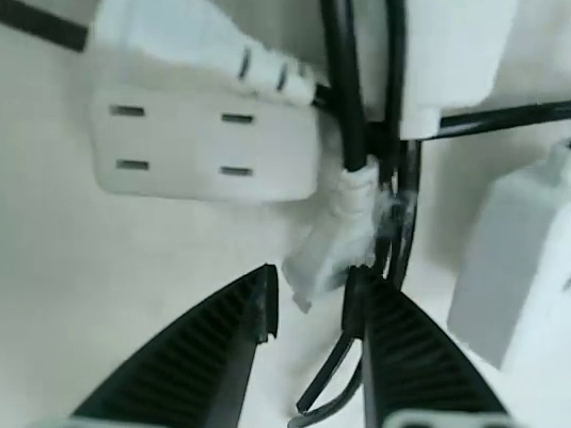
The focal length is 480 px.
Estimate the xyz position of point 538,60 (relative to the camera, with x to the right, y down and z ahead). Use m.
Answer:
(0.057, -0.034, 0.107)

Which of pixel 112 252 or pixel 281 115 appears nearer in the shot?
pixel 281 115

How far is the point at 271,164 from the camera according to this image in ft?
0.339

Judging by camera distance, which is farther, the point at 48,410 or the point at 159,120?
the point at 48,410

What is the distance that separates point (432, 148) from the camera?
119 mm

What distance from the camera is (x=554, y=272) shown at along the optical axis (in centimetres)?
9.9

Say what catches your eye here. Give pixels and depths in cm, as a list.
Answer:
- ribbed plug (187,26): 8.9 cm
- small plug (331,246): 11.5 cm
- socket strip (205,154): 10.2 cm

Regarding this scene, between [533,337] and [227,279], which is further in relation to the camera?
[227,279]

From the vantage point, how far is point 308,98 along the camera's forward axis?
9.6 cm

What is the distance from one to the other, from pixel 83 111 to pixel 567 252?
0.381 feet

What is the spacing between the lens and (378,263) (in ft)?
0.415

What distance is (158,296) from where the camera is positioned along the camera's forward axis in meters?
0.152

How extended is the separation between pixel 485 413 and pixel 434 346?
19 millimetres

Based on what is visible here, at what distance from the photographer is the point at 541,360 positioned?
0.152 m

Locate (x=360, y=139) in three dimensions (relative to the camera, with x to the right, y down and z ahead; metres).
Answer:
(0.015, -0.015, 0.099)

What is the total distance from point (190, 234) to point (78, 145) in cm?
3.7

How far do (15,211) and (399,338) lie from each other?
0.111m

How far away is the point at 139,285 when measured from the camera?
15.0cm
